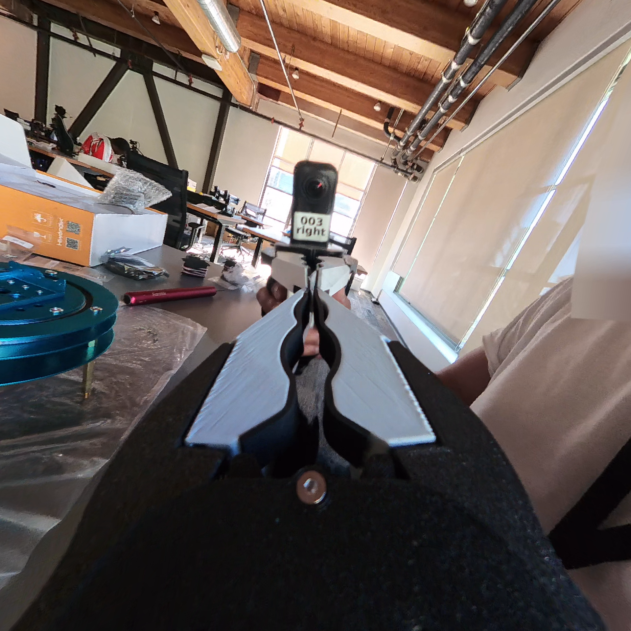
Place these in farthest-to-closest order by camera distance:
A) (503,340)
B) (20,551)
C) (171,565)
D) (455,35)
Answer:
1. (455,35)
2. (503,340)
3. (20,551)
4. (171,565)

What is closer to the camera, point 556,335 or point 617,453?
point 617,453

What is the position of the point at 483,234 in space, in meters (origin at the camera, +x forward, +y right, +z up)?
(2.620, 1.661, 0.802)

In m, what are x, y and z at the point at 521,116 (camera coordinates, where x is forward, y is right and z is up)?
(2.682, 2.082, 2.012)

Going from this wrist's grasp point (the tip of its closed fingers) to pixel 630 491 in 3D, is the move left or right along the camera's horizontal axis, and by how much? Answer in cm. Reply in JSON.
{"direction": "right", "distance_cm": 19.7}

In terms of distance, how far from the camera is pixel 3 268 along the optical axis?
196mm

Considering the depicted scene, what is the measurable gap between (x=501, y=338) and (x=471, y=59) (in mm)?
3940

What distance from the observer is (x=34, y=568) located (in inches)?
4.68

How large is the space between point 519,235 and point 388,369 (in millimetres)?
2633

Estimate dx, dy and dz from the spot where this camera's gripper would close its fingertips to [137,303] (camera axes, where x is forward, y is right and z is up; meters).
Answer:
(0.212, -0.245, 0.002)

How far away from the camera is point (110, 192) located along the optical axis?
1.926 ft

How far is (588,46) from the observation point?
6.498 feet

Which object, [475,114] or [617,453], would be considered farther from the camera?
[475,114]

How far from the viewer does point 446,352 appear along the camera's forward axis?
2429mm

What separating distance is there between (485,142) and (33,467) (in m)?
4.532

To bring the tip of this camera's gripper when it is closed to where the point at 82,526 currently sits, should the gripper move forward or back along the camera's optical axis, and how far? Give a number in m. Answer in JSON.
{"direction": "back", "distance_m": 0.104}

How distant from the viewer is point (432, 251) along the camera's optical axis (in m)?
3.831

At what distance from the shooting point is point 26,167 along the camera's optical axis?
1.963 ft

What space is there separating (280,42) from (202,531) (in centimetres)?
565.8

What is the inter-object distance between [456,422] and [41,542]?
196 mm

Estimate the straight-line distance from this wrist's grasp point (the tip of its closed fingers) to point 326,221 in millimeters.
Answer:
161

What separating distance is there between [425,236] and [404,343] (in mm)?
2038

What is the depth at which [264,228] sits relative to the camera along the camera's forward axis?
4.295 metres

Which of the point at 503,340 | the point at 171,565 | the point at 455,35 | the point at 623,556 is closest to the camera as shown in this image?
the point at 171,565

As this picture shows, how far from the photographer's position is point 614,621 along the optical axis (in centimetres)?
14.8

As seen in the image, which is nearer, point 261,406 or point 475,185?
point 261,406

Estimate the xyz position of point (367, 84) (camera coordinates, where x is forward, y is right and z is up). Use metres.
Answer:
(3.976, 0.787, 3.462)
